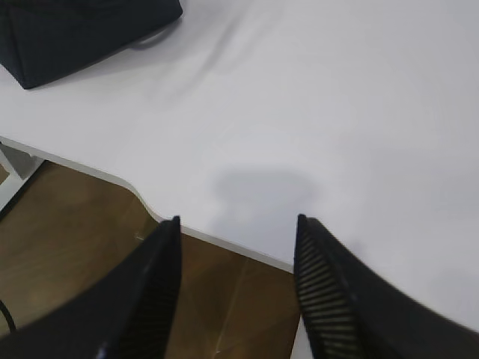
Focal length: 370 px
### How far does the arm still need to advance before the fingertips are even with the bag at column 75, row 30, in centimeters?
Approx. 33.4 cm.

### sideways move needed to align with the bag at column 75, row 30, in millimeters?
My estimate is 171 mm left.

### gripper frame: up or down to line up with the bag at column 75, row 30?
Move up.

